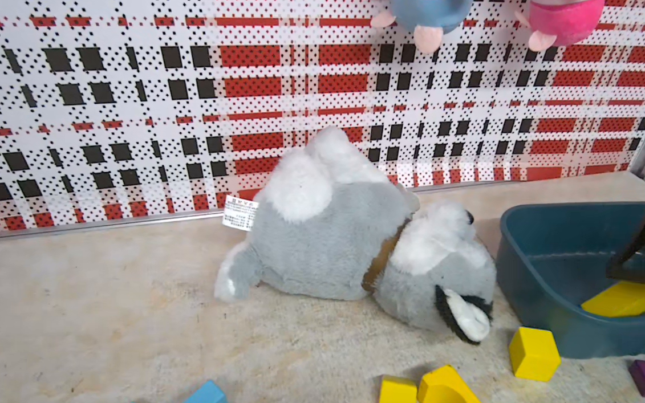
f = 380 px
Is pixel [455, 33] in excess of 40 centimetres from the lens? Answer yes or no. Answer: Yes.
How much farther than pixel [335, 161] is pixel [199, 19] from the camera? Round it. Spell it out. Answer: Eight centimetres.
Pixel [381, 208] — depth? Round it. Spell it out. Answer: Thirty-five centimetres.
how far away is pixel [613, 280] from the camera in this shot
Round it. Spell it out. Answer: Forty-one centimetres.
If you measured straight from pixel [381, 208] to pixel [613, 280] with a ruler, what would you get? Round it. Spell it out. Answer: Twenty-nine centimetres.
Looking at this photo, what's the depth of pixel [596, 306]? Round it. Spell it out. Answer: Thirty-four centimetres.
